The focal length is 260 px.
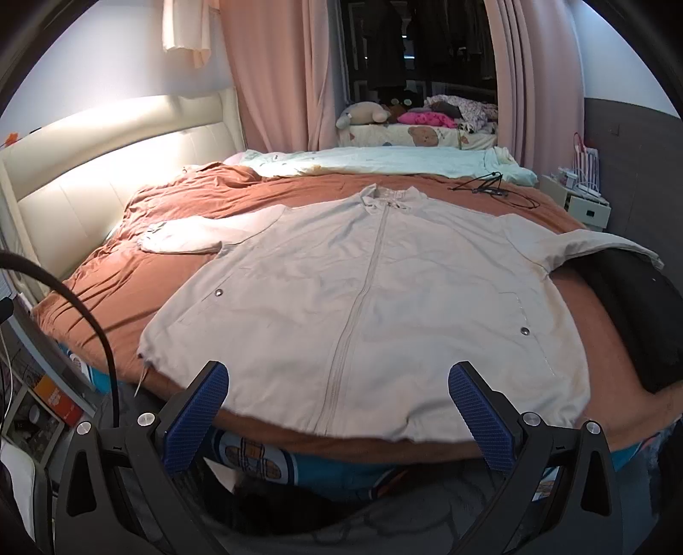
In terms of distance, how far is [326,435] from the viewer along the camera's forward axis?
0.18 meters

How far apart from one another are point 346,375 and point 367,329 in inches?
2.38

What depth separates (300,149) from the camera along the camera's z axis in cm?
147.5

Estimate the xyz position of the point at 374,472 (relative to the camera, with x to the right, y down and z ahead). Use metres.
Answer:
(0.041, 0.220, 0.272)

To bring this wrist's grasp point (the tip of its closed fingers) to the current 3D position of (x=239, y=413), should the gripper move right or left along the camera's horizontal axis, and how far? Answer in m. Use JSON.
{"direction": "left", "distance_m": 0.086}

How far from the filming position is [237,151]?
4.834 feet

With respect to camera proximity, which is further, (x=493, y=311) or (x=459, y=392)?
(x=493, y=311)

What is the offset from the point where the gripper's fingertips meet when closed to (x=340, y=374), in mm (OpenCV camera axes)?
(-1, 33, 92)

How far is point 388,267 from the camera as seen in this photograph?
37.2cm

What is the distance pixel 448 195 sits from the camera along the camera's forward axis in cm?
70.7

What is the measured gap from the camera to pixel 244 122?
4.685ft

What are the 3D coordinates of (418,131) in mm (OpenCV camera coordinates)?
(461, -959, 1340)

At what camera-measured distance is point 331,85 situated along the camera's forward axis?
1194 mm

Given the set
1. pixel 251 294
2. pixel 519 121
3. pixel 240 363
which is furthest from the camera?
pixel 519 121

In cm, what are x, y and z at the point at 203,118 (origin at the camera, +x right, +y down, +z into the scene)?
(-78.7, -99.9, 114.5)

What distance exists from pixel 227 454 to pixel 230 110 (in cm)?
182.8

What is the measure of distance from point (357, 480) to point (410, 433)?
6.85 inches

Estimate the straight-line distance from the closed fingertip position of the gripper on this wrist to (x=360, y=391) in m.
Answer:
0.09

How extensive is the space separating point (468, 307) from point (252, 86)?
180.1 centimetres

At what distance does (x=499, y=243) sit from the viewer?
43.3 centimetres

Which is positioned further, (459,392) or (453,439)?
(453,439)

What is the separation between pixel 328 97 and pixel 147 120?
98.4cm

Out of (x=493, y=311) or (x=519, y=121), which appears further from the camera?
(x=519, y=121)

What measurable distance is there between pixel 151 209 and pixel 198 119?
0.83m

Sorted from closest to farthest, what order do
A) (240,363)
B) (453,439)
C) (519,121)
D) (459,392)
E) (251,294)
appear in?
(459,392) → (453,439) → (240,363) → (251,294) → (519,121)

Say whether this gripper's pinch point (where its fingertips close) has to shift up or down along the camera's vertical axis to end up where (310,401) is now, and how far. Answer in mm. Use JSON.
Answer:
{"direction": "down", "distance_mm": 51}

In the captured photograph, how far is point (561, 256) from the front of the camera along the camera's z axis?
32.1 cm
